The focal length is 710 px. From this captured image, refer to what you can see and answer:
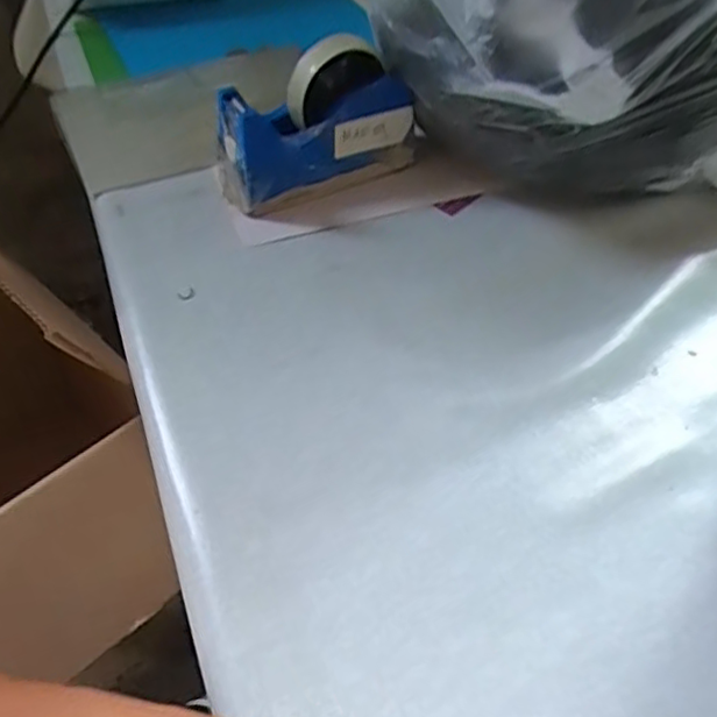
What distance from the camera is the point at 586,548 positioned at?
0.402 meters

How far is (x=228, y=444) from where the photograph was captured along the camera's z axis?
0.442m

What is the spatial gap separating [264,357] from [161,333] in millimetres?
79

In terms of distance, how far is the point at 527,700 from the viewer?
352 millimetres

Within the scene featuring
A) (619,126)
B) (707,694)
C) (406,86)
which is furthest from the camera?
(406,86)

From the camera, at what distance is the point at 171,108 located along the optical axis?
2.564ft

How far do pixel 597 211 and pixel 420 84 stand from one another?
177 millimetres

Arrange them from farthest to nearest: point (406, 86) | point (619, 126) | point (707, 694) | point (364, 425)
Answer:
point (406, 86), point (619, 126), point (364, 425), point (707, 694)

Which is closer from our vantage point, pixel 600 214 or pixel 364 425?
pixel 364 425

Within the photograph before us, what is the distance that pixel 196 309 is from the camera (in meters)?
0.518

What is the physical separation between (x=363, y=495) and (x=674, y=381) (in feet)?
0.753

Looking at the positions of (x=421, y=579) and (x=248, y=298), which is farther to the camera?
(x=248, y=298)

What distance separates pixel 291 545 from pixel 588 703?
0.173m

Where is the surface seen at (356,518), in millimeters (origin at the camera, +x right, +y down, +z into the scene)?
(-1, 93, 413)

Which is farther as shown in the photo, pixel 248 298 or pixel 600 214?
pixel 600 214

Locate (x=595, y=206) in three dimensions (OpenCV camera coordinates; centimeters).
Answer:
(19.4, -12.5, 58.2)

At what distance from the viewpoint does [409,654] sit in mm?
368

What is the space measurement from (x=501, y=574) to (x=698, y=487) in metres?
0.141

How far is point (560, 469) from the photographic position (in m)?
0.434

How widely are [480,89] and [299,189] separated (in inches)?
6.78

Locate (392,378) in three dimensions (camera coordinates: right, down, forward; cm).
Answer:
(2.3, 1.4, 47.6)

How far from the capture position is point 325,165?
0.580 meters

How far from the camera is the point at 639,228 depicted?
1.898 feet
